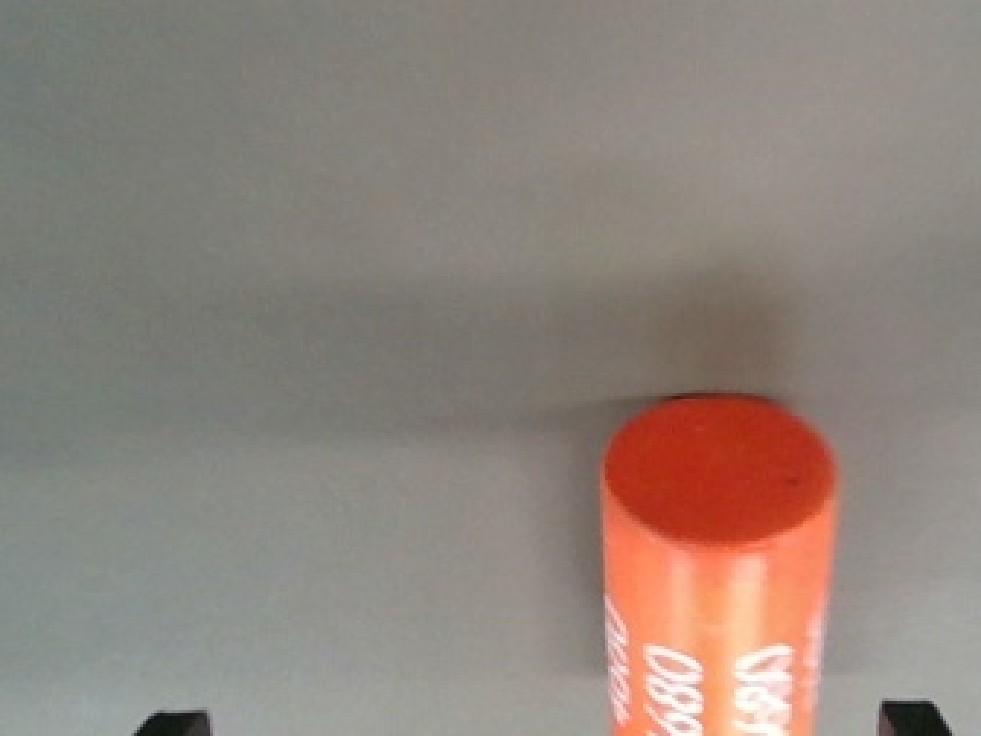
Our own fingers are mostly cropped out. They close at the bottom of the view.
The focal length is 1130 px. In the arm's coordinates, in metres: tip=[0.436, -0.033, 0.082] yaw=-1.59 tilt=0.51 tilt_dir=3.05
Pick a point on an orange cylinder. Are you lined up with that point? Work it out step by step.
Orange cylinder: pixel (720, 484)
Spot straight below the gripper: (587, 368)
Gap right in the picture ≈ 0.027 m
Gap up in the picture ≈ -0.007 m
Picture right, in the arm's axes = (cos(yaw), sin(yaw)) = (cos(-1.59), sin(-1.59)) = (-0.019, -1.000)
Picture up, in the arm's axes = (-sin(yaw), cos(yaw)) = (1.000, -0.019)
Move = gap right * picture right + gap up * picture up = 0.027 * (-0.019, -1.000) + (-0.007) * (1.000, -0.019) = (-0.008, -0.027) m
Goal = tip + move = (0.436, -0.033) + (-0.008, -0.027) = (0.428, -0.060) m
Length of the move = sqrt((-0.008)^2 + (-0.027)^2) = 0.028 m
Lined up (within 0.02 m)? 0.028 >= 0.02, so no
